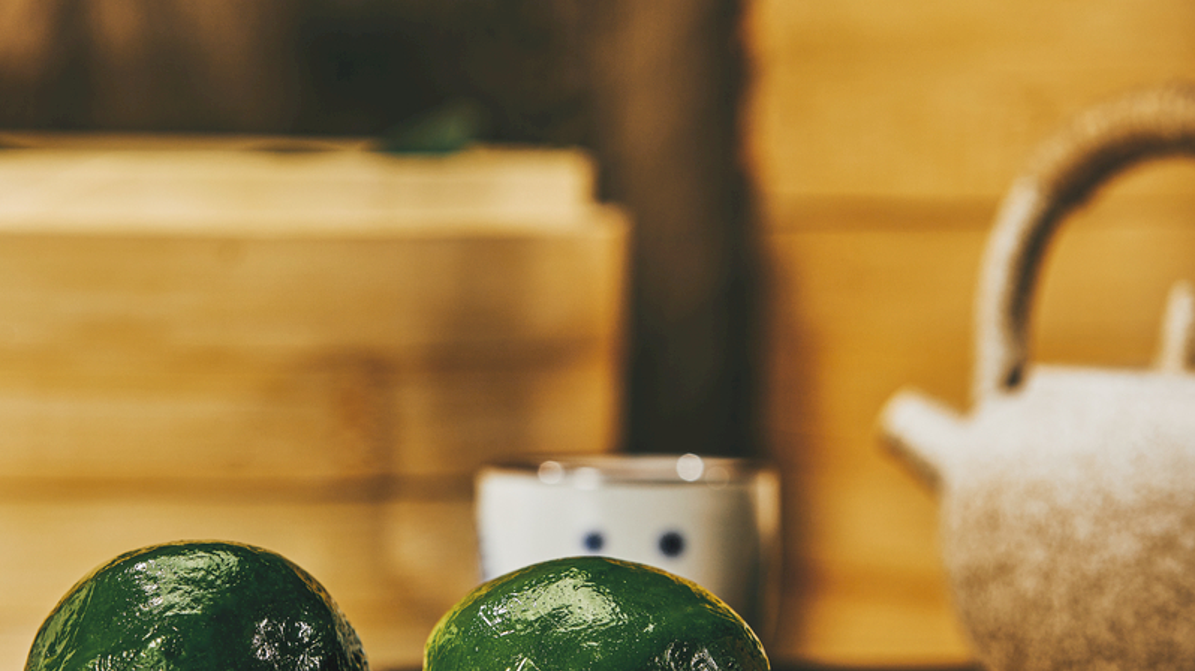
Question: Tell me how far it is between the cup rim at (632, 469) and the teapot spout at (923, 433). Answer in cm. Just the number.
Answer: 8

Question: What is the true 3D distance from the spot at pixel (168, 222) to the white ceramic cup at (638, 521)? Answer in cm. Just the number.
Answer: 18

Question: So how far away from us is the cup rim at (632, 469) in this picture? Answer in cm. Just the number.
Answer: 54

